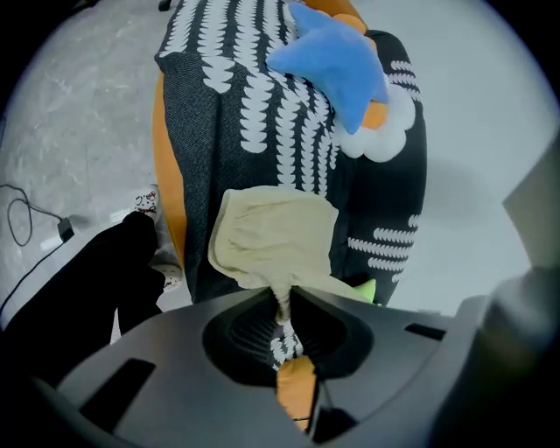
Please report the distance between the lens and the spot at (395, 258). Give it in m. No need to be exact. I'd say 0.43 metres.
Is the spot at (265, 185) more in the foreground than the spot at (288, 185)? Yes
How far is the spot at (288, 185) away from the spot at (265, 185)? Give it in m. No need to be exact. That's roughly 0.06 metres.
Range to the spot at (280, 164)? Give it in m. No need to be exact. Maybe 0.23 metres.
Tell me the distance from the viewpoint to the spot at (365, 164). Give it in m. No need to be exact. It's roughly 0.41 metres from the lens.
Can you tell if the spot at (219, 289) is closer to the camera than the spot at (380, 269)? Yes
